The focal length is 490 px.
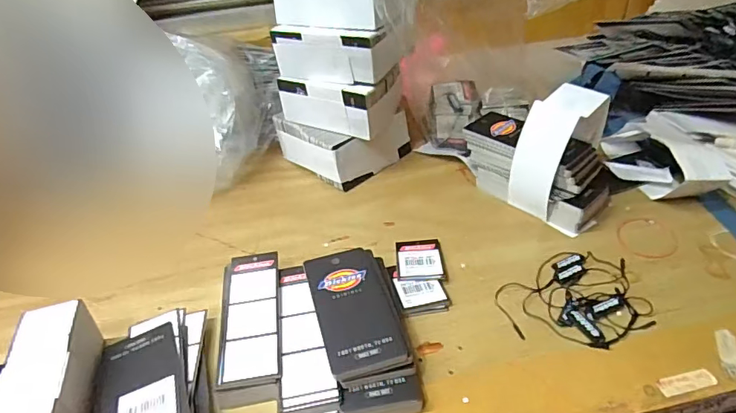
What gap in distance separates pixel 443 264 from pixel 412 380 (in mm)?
119

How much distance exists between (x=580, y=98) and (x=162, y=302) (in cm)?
39.7

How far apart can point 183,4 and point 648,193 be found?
664 millimetres

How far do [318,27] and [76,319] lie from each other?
1.053ft

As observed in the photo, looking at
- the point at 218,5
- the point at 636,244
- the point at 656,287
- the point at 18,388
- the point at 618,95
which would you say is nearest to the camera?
the point at 18,388

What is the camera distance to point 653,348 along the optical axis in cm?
33.5

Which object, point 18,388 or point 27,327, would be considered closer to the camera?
point 18,388

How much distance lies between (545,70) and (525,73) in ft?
0.099

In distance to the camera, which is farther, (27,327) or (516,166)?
(516,166)

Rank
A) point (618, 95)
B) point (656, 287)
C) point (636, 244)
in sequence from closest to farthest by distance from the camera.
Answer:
point (656, 287), point (636, 244), point (618, 95)

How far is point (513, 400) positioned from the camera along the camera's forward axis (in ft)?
1.021

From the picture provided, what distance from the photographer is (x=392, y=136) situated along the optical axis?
54.1 centimetres

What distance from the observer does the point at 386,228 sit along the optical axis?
1.496 ft

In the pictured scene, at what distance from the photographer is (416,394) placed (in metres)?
0.309

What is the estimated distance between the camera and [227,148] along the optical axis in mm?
518

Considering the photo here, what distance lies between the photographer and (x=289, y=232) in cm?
46.2

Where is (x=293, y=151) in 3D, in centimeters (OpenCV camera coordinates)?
(-8.4, -6.2, 55.0)

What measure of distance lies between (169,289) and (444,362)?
0.775 feet

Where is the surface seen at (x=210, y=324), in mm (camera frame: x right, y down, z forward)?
(-118, 88, 364)

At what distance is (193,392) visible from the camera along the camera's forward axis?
31.3cm

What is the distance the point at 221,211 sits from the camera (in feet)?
1.600

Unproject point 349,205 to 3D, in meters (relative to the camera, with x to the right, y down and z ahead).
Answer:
(-0.018, -0.001, 0.489)

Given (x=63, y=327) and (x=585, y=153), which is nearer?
(x=63, y=327)
